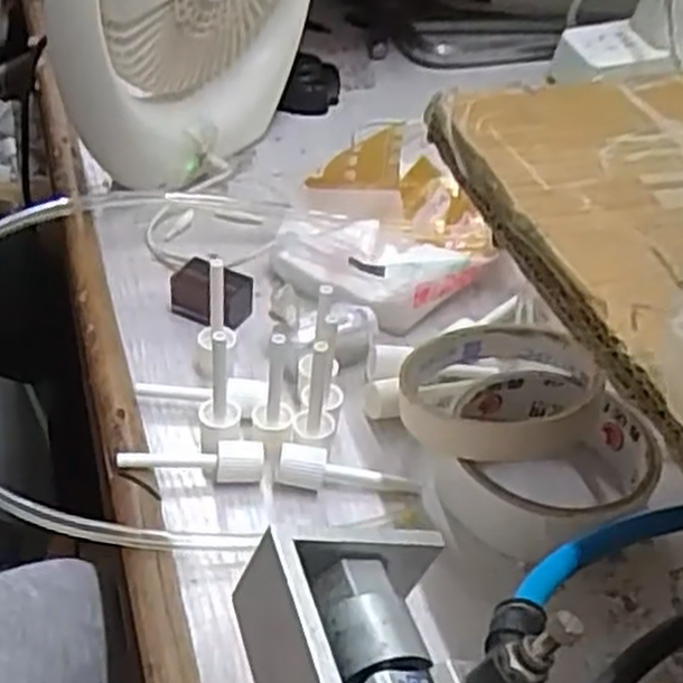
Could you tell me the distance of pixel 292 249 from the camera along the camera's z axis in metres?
0.51

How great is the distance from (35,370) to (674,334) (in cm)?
75.4

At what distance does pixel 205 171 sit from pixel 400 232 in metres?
0.14

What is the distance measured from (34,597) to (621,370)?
11.38 inches

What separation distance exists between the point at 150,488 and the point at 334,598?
0.14 meters

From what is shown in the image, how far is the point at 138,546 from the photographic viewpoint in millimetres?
353

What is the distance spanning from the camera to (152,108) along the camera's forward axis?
56.3 centimetres

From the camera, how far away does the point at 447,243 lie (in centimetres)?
52.6

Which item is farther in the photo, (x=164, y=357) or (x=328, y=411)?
(x=164, y=357)

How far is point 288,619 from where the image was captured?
0.807 feet

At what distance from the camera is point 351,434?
43.9 centimetres

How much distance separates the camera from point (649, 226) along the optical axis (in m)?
0.30

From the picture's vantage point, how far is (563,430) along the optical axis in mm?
380

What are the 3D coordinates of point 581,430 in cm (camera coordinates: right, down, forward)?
(9.4, 3.8, 38.1)

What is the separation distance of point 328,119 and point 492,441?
1.187 ft

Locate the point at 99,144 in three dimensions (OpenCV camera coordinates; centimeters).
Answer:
(-15.5, -12.2, 57.6)

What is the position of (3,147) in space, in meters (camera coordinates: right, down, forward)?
(-0.367, -0.208, 0.970)

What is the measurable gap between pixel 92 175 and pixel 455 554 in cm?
35.7

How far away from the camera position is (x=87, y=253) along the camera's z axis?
20.32 inches
